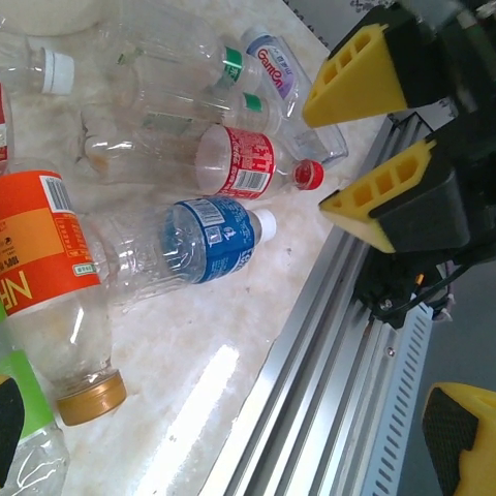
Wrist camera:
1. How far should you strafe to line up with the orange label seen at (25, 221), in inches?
Should be 4.4 inches to the left.
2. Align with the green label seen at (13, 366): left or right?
Easy: left.
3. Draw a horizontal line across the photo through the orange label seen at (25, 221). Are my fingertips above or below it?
The fingertips appear below the orange label seen at (25, 221) in the photo.
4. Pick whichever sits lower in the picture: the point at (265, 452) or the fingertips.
The point at (265, 452) is lower in the picture.
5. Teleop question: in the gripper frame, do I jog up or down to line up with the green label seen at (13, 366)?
Go down.
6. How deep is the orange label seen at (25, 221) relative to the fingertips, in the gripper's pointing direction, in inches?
Around 5.6 inches to go.
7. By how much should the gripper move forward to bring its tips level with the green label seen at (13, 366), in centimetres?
Close to 8.8 centimetres.
